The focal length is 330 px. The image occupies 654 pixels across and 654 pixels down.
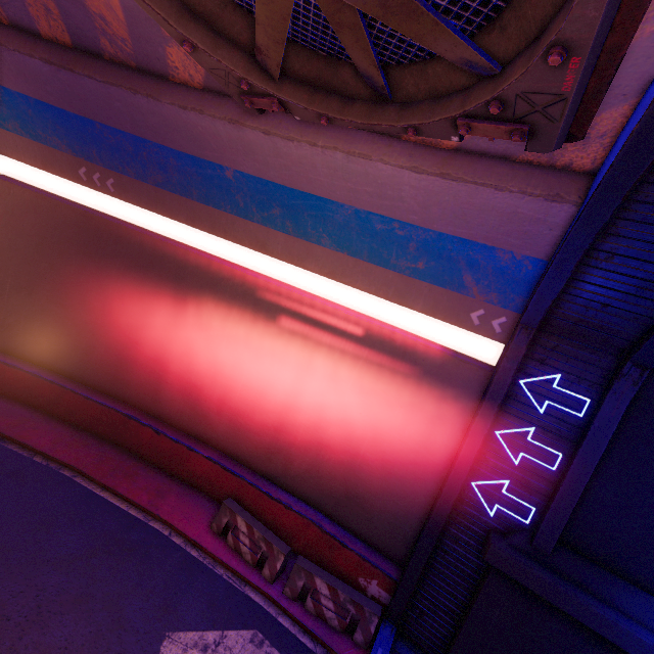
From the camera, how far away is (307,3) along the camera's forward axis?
4.11 meters

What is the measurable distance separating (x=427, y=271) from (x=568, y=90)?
554 cm

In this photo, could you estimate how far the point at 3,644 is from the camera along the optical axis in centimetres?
608

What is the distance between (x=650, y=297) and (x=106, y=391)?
16029 millimetres

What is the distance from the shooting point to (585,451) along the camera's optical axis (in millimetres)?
7199

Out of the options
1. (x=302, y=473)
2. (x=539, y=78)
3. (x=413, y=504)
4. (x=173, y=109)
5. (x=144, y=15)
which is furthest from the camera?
(x=302, y=473)

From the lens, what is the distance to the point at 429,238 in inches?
316

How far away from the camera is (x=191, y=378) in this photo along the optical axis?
11.8 meters

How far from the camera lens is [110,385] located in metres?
12.4

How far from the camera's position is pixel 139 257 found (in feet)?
38.9

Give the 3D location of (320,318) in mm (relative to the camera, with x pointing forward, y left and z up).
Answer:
(10469, 213, 278)

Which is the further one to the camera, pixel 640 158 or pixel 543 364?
pixel 543 364

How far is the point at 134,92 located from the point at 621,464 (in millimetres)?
14314

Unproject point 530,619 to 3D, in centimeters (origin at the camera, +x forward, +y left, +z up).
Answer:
(737, -460, -660)

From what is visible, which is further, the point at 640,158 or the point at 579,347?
the point at 579,347

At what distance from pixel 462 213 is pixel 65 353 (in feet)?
47.5

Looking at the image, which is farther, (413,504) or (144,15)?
(413,504)

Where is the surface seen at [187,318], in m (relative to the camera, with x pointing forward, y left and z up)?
(11.73, 5.00, 0.31)

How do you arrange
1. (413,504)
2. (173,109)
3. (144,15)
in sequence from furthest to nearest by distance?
1. (413,504)
2. (173,109)
3. (144,15)

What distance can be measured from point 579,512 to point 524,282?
537 centimetres

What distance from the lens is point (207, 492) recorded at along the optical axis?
11203 mm

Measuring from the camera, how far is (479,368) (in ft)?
28.9

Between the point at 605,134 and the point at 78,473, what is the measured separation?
49.6ft
